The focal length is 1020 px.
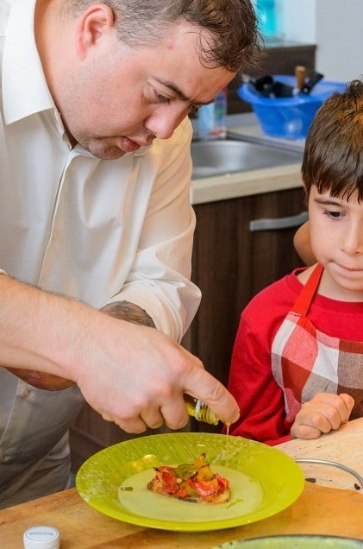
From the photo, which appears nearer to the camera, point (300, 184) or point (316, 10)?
point (300, 184)

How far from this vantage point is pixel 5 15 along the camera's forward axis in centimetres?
145

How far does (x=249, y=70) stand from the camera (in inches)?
122

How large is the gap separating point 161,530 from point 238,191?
152 centimetres

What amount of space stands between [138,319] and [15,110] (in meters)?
0.34

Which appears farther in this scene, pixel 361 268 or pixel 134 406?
pixel 361 268

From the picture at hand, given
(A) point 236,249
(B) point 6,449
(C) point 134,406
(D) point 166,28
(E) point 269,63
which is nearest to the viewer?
(C) point 134,406

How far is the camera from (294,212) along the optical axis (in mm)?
2699

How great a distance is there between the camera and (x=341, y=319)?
5.73 ft

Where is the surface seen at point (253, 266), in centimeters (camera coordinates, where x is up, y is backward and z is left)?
(2, -266, -19)

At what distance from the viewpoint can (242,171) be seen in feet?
8.57

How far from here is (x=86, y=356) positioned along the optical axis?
1063 millimetres

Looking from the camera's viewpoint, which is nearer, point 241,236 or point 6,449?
point 6,449

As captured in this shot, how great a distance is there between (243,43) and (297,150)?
1544 millimetres

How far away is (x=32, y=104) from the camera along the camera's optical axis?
139 cm

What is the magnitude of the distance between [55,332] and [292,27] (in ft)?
7.98

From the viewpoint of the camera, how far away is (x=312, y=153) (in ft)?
5.58

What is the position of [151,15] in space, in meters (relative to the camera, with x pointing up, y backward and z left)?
(0.33, -1.27, 0.04)

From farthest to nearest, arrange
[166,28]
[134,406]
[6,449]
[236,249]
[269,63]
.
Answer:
[269,63]
[236,249]
[6,449]
[166,28]
[134,406]

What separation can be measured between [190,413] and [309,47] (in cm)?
226

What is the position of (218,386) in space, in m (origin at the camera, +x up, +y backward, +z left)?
(-0.12, -1.09, -0.04)

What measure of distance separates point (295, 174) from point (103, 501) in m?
1.66

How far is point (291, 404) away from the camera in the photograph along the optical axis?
5.50 ft
